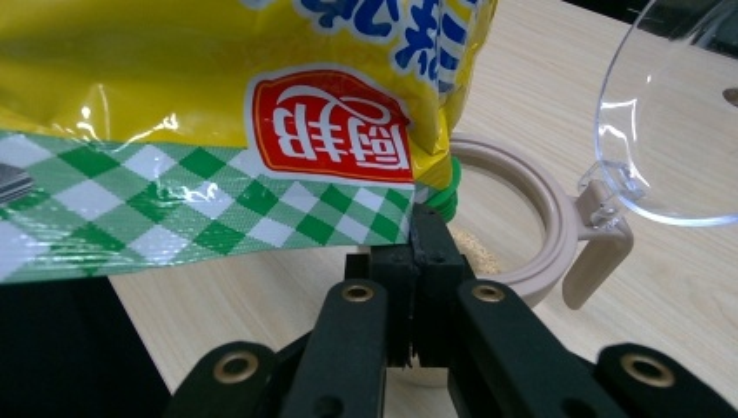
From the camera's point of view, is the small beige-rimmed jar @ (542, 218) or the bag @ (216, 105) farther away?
The small beige-rimmed jar, it's more distant.

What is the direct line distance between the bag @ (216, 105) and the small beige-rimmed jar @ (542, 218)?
My estimate is 11.7 cm.

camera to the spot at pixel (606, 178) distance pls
Looks like 12.8 cm.

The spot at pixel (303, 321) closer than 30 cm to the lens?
yes

